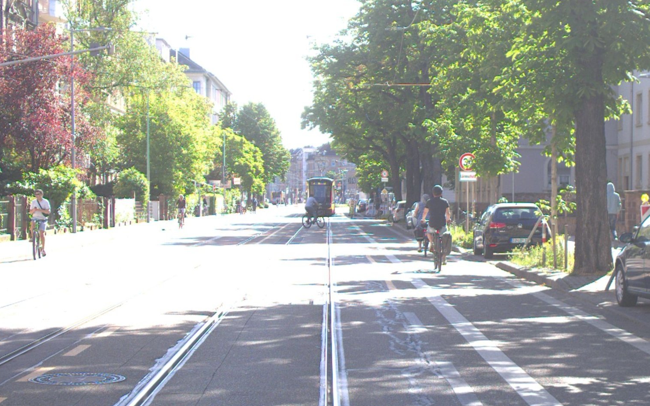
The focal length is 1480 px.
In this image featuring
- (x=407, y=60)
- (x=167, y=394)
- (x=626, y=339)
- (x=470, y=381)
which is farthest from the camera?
(x=407, y=60)

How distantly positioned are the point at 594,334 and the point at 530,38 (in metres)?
16.5

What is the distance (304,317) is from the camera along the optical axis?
18032 millimetres

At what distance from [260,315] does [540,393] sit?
749cm

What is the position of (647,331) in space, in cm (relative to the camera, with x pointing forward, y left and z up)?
(1727, -378, -149)

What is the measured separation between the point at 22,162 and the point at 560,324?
55746 millimetres

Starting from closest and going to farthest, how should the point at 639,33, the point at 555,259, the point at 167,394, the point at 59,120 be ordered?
the point at 167,394
the point at 639,33
the point at 555,259
the point at 59,120

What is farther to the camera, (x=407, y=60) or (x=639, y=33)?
(x=407, y=60)

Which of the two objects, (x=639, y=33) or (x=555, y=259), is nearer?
(x=639, y=33)

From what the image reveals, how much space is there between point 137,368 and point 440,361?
281cm

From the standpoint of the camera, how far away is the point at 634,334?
54.9 feet

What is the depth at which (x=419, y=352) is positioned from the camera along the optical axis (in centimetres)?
1429

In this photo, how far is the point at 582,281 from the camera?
25.1m

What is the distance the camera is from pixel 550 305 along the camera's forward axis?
825 inches

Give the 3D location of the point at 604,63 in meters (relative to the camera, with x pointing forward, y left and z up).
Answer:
(26.32, -4.98, 2.47)

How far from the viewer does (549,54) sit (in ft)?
86.9

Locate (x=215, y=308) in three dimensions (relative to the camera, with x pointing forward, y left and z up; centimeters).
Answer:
(1956, 145, -139)

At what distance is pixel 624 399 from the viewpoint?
11.3 meters

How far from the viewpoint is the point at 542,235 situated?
124 ft

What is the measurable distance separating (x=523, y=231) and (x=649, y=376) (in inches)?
997

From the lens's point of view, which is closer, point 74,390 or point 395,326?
point 74,390

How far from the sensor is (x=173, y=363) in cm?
1351

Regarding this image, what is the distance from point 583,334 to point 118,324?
536 centimetres
